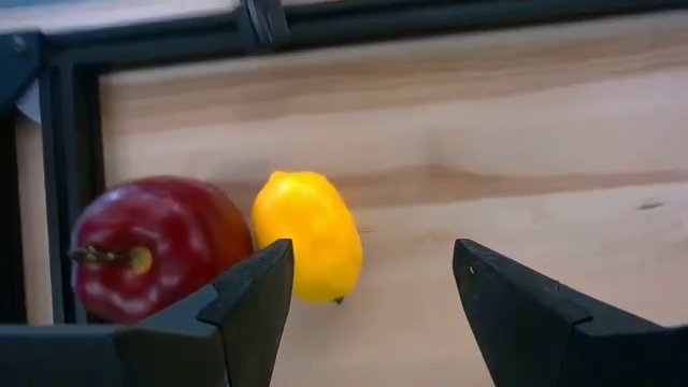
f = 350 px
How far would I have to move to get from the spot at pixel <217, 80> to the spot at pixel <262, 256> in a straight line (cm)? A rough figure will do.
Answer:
roughly 15 centimeters
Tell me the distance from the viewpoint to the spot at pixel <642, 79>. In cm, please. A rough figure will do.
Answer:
roughly 19 centimeters
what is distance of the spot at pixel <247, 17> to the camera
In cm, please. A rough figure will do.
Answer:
roughly 18 centimeters
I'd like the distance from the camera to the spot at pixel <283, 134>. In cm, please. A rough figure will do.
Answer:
roughly 20 centimeters
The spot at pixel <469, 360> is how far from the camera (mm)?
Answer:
roughly 197 millimeters
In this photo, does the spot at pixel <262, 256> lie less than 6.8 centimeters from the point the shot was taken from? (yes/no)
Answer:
no
